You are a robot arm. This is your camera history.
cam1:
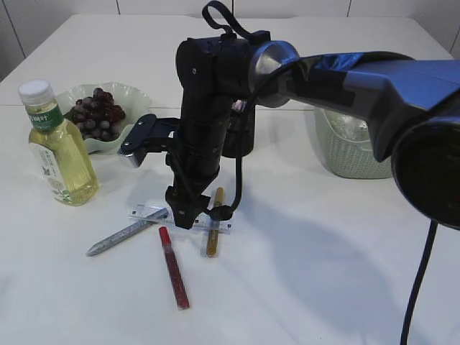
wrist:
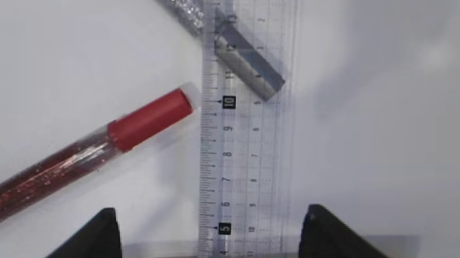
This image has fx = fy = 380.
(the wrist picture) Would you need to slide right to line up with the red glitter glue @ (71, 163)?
No.
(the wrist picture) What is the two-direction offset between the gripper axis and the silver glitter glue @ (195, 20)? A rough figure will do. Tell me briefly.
The offset is 4 millimetres left and 54 millimetres up.
